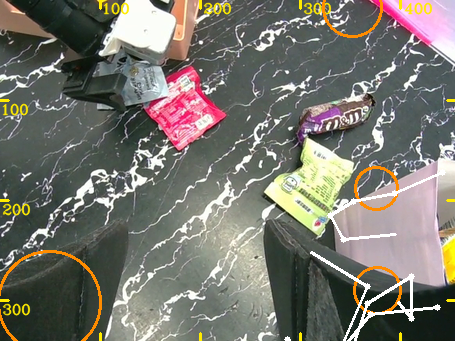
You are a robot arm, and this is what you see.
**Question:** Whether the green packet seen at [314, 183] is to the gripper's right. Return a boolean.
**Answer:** true

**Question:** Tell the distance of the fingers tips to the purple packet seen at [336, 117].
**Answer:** It's 12.1in.

